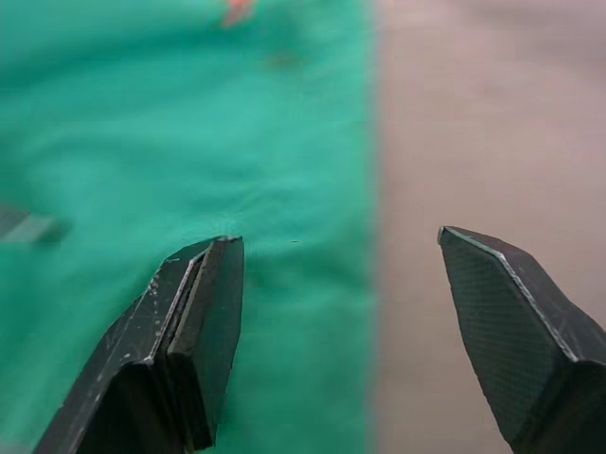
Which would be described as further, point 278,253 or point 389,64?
point 389,64

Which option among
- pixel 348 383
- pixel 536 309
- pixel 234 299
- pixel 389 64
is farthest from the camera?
pixel 389 64

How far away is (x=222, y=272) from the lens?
7.3cm

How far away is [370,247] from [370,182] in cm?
3.1

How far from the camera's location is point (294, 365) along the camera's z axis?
0.105 meters

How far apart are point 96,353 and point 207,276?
0.85 inches

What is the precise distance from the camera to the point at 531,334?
0.061 metres

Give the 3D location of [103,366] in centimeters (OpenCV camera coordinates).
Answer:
(-2.9, 2.1, 5.4)

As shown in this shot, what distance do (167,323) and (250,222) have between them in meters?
0.069

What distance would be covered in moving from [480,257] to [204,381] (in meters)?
0.059

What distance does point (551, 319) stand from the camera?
2.33 inches

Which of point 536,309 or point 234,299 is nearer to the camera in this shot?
point 536,309

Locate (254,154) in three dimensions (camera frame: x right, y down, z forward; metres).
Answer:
(-0.019, -0.027, 0.143)

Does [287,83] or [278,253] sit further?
[287,83]

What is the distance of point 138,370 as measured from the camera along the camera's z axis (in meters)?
0.054

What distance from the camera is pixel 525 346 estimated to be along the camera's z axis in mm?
62

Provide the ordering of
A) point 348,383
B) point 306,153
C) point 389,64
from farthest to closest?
point 389,64 → point 306,153 → point 348,383

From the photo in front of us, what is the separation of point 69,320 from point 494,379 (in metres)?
0.102

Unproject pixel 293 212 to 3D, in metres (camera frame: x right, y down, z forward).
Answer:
(-0.004, -0.004, 0.129)

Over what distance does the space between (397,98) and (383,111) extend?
13 millimetres

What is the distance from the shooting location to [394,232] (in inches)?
5.26

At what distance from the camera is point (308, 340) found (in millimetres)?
110

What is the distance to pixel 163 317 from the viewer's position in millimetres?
61
